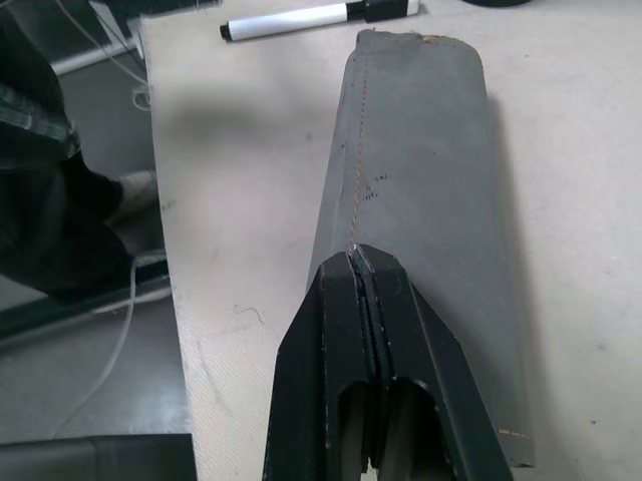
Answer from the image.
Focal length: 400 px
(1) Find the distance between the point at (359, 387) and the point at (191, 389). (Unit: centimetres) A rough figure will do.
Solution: 9 cm
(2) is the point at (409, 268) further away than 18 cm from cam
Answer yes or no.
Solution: No
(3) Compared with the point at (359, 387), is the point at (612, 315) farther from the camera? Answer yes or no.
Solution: Yes
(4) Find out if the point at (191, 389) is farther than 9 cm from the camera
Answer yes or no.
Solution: Yes
